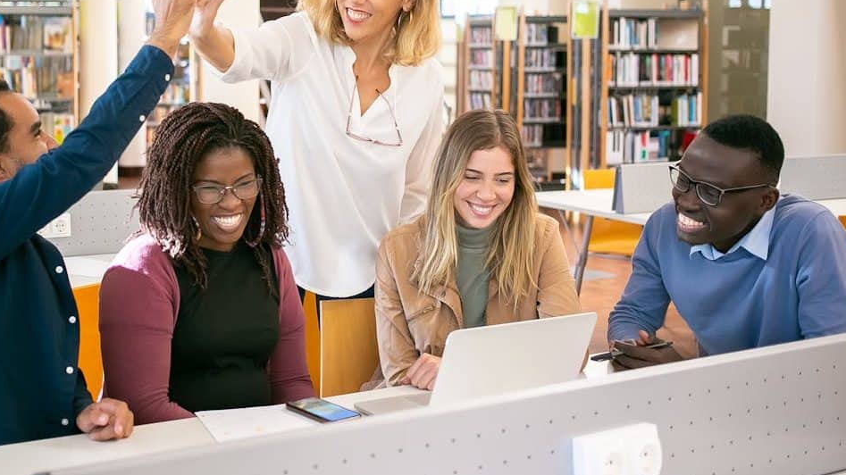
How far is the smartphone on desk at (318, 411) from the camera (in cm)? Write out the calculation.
Endpoints: (286, 404), (360, 415)
True size ≈ 13.5 cm
Size in pixels = √((360 − 286)² + (415 − 404)²) = 75 px
Focal length ≈ 1110 px
Depth = focal length × true size ÷ size in pixels = 1110 × 13.5 ÷ 75 = 199.8 cm
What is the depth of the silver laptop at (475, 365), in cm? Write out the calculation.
Endpoints: (355, 401), (587, 359)
True size ≈ 37.2 cm
Size in pixels = √((587 − 355)² + (401 − 359)²) = 236 px
Depth = focal length × true size ÷ size in pixels = 1110 × 37.2 ÷ 236 = 175.0 cm
